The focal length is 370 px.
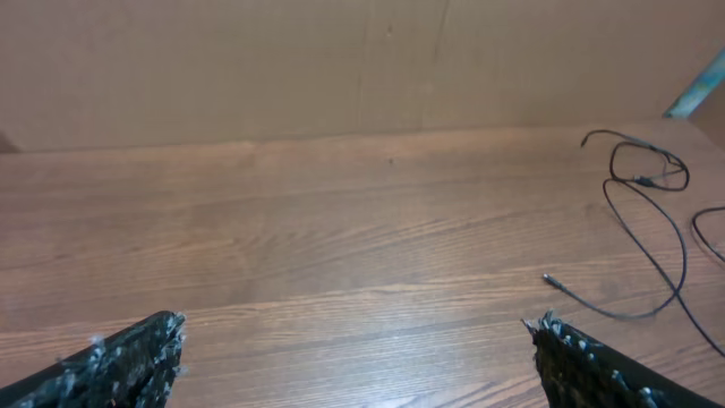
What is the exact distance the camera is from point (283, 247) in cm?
62.1

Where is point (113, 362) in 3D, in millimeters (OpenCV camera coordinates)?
(-47, 30, 69)

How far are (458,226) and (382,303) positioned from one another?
0.704ft

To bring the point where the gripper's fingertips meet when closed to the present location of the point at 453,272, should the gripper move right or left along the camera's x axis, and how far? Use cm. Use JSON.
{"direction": "right", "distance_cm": 15.1}

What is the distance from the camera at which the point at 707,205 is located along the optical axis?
76.1 cm

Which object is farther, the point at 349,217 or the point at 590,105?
the point at 590,105

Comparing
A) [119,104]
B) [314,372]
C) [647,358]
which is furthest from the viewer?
[119,104]

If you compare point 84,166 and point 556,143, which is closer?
point 84,166

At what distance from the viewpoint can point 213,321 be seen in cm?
53.1

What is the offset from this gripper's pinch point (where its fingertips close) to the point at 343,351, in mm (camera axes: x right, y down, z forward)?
(-27, 173, 422)

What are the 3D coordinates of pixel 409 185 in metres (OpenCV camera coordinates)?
(0.091, -0.040, 0.738)

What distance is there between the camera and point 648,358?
54.2 centimetres

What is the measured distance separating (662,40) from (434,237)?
2.203ft

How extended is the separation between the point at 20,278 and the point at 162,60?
409 millimetres

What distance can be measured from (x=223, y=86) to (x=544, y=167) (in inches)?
26.90

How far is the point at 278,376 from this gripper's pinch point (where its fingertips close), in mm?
454

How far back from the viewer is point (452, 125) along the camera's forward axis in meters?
0.862

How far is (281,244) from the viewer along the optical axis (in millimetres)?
626

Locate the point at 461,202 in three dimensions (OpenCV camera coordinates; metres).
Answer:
(0.191, -0.005, 0.719)

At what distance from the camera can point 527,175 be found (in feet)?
2.563

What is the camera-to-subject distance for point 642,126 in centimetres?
93.2

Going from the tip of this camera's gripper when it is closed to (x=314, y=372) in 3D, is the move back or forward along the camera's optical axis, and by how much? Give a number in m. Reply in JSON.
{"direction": "forward", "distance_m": 0.402}

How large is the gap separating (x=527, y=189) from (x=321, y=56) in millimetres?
487

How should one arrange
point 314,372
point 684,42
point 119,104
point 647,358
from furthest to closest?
point 684,42 > point 119,104 > point 647,358 > point 314,372

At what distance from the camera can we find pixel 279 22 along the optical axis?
624 mm

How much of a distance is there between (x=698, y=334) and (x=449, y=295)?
39.5 centimetres

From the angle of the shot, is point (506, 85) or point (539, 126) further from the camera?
point (539, 126)
